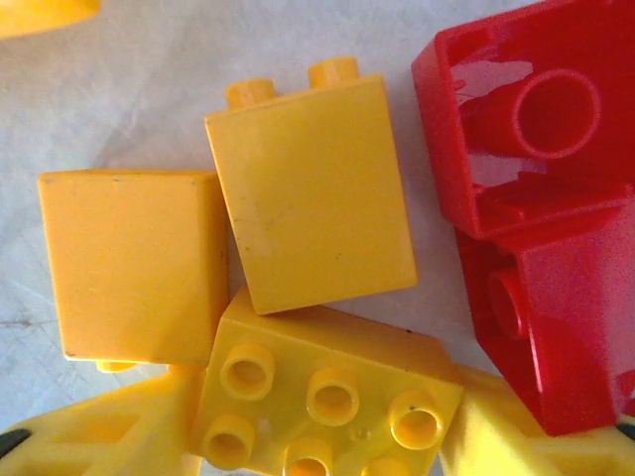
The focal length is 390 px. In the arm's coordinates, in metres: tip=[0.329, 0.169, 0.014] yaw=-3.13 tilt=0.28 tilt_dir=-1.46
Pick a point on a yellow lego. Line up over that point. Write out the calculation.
Yellow lego: pixel (308, 168)
Spot straight below the gripper: (319, 386)
Offset right in the image ~ 0.000 m
Offset up in the image ~ 0.051 m
Image right, in the arm's axes = (cos(yaw), sin(yaw)) = (cos(-3.13), sin(-3.13)) = (-1.000, -0.012)
Image up, in the arm's axes = (-sin(yaw), cos(yaw)) = (0.012, -1.000)
Move = offset right * image right + offset up * image up = 0.000 * (-1.000, -0.012) + 0.051 * (0.012, -1.000) = (0.001, -0.051) m
Goal = tip + move = (0.329, 0.169) + (0.001, -0.051) = (0.330, 0.118) m
Distance to move = sqrt(0.001**2 + (-0.051)**2) = 0.051 m
Lined up before the move (within 0.02 m)? 0.051 >= 0.02, so no
